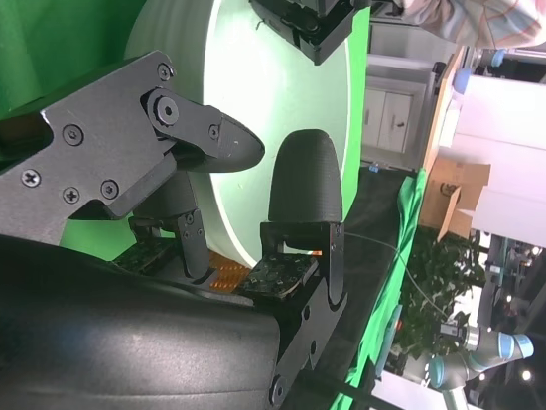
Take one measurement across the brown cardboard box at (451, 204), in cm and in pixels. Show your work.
True size ≈ 44.7 cm
Opposite edges: (444, 236), (462, 162)
Apparent size = √((462 - 444)² + (236 - 162)²) = 76 px
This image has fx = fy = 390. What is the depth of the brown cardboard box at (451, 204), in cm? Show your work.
Distance from the camera = focal length × true size / apparent size = 390 × 44.7 / 76 = 229.4 cm
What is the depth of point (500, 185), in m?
2.373
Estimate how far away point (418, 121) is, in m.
2.077
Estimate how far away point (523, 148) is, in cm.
219.1
